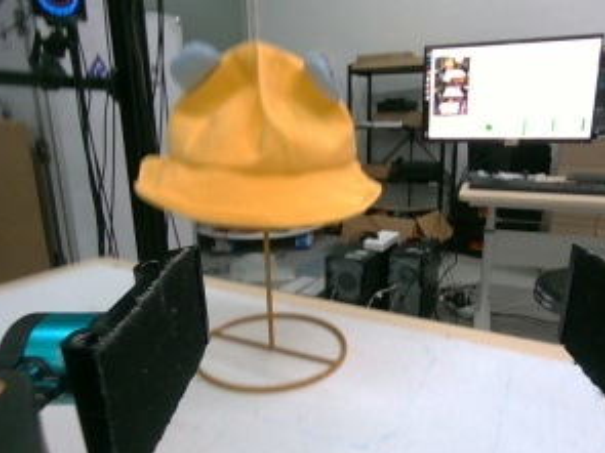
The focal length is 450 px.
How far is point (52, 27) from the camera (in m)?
1.187
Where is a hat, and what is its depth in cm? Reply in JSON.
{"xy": [259, 169], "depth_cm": 33.8}
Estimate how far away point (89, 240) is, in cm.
193.9
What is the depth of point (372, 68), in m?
3.005
